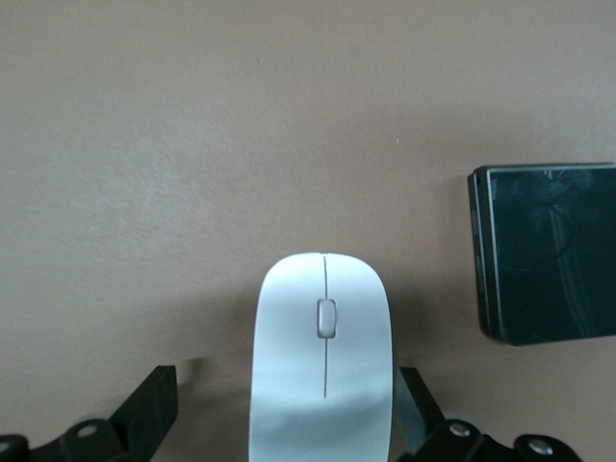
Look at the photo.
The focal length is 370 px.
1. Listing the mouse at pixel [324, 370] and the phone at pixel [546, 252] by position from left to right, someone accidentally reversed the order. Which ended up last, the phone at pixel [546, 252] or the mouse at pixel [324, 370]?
the mouse
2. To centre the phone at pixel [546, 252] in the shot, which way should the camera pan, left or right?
right
